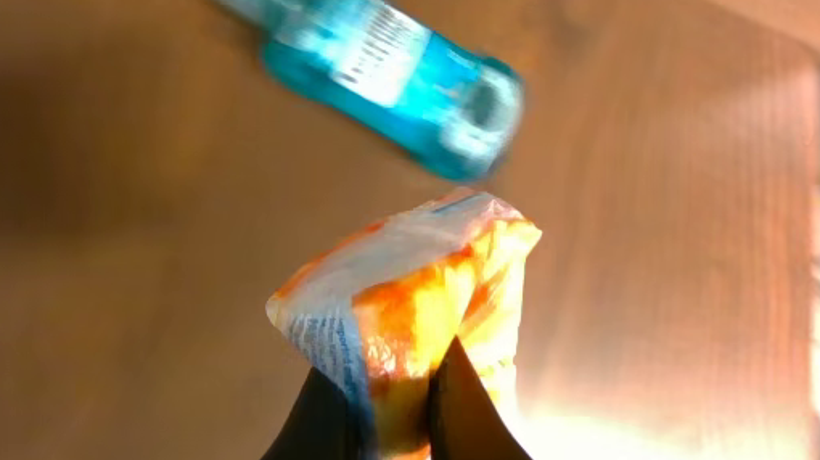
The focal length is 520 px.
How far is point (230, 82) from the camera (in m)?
0.28
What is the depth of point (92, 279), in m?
0.24
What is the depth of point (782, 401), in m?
0.36
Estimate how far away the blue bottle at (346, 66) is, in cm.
27.9
